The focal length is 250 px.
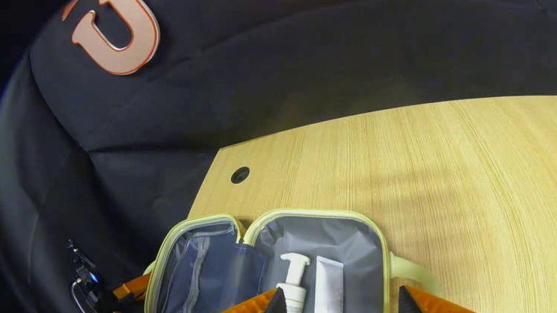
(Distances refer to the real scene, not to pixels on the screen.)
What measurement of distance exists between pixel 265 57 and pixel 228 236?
1.238 feet

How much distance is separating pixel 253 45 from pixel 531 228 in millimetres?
590

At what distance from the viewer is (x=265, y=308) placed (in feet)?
0.363

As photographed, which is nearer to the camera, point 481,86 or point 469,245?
point 469,245

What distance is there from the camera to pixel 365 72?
1.414 feet

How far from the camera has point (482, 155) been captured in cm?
33.8

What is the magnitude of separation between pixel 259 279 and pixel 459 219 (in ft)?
1.121

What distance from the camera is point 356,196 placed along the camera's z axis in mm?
420

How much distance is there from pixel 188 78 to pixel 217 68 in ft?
0.257

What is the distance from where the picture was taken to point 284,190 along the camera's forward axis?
516mm

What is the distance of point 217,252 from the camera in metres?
0.406

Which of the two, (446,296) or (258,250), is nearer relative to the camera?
(446,296)

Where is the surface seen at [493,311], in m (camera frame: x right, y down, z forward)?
(0.275, 0.229, 0.154)

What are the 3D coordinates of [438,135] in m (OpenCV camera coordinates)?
(0.330, -0.062, 0.425)

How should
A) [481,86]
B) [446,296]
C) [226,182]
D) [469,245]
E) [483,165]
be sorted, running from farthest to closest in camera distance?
[226,182]
[481,86]
[483,165]
[469,245]
[446,296]

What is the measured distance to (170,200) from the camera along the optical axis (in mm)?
727

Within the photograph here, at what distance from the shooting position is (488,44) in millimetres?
288

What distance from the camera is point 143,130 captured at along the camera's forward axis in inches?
23.15

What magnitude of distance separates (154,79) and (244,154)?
35.5 cm

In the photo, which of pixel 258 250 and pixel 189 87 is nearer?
pixel 258 250

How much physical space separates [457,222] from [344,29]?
41.2cm

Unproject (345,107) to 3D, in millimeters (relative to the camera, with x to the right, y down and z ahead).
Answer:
(148, -130, 527)

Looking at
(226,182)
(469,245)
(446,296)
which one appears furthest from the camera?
(226,182)
